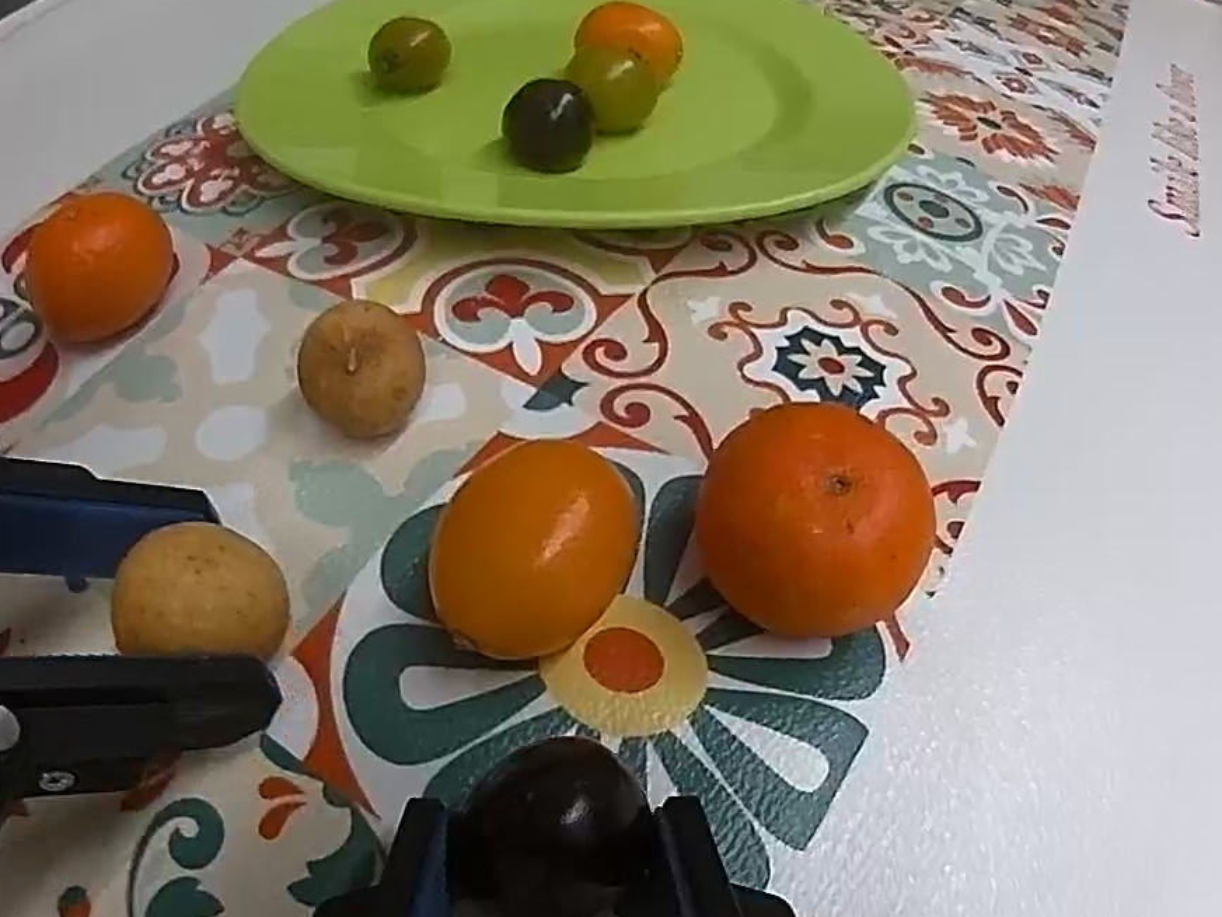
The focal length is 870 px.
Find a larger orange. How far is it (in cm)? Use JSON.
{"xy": [816, 519], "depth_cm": 13.0}
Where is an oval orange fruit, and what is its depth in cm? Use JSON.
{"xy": [100, 254], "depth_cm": 17.6}
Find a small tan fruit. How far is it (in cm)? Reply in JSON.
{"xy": [192, 589], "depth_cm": 12.3}
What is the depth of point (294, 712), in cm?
14.5
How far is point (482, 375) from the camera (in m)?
0.187
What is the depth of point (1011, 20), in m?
0.354
